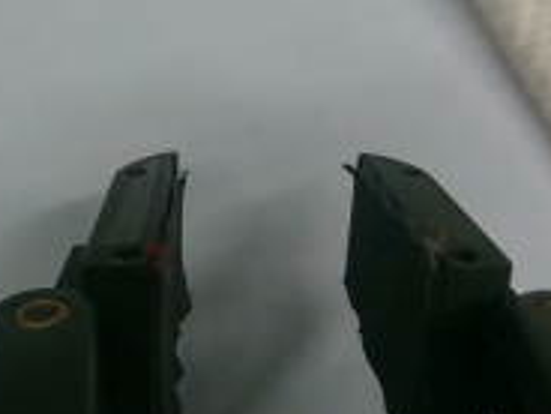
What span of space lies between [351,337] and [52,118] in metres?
0.073

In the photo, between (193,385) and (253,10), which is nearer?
(193,385)

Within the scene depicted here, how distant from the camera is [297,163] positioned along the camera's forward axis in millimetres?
131

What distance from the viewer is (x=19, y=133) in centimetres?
12.6

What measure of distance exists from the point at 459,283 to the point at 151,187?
1.66 inches

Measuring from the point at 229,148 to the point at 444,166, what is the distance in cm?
4.4

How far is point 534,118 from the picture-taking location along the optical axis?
13.9 centimetres

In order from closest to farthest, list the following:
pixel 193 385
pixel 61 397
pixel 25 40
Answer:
pixel 61 397 < pixel 193 385 < pixel 25 40

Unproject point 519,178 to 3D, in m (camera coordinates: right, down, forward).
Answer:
(0.048, -0.006, 0.136)

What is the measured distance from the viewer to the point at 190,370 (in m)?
0.114

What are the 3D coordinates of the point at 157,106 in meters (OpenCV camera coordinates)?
(-0.025, -0.021, 0.132)

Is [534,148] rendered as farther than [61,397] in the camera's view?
Yes

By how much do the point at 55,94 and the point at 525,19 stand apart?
10.0 cm

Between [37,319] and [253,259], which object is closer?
[37,319]

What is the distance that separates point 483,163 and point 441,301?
0.071 m

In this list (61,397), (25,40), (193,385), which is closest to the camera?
(61,397)

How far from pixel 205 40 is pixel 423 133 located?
5.0 cm

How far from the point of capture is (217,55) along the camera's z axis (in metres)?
0.139

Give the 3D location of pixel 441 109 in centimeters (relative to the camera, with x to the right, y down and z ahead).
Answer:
(3.4, -2.0, 13.9)

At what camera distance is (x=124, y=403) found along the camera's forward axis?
7.5cm

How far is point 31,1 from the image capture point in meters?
0.139

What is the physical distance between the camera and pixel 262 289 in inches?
4.73

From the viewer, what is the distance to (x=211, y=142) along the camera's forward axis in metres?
0.130
